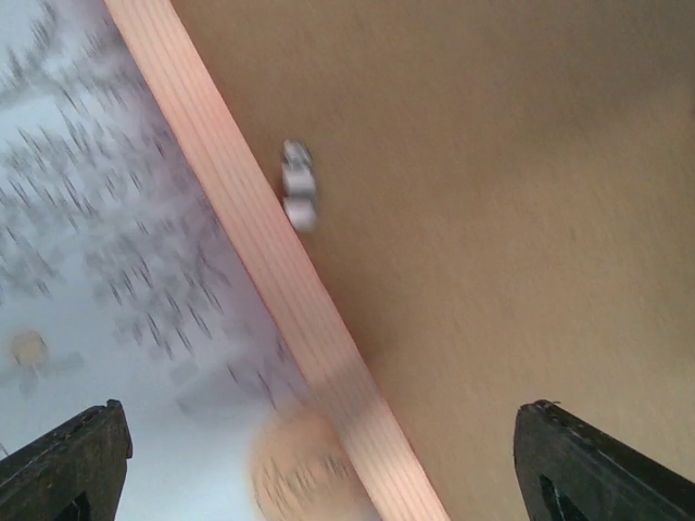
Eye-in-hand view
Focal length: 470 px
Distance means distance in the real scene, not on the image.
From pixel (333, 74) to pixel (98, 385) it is 110 mm.
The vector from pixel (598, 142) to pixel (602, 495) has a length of 114 mm.
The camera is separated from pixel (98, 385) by 126 mm.
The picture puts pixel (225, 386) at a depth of 133 mm.
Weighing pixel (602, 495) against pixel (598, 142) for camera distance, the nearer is pixel (602, 495).
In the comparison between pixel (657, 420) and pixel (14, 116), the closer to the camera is pixel (14, 116).
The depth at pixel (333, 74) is 134 mm.
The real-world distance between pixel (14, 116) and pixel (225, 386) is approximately 98 mm.
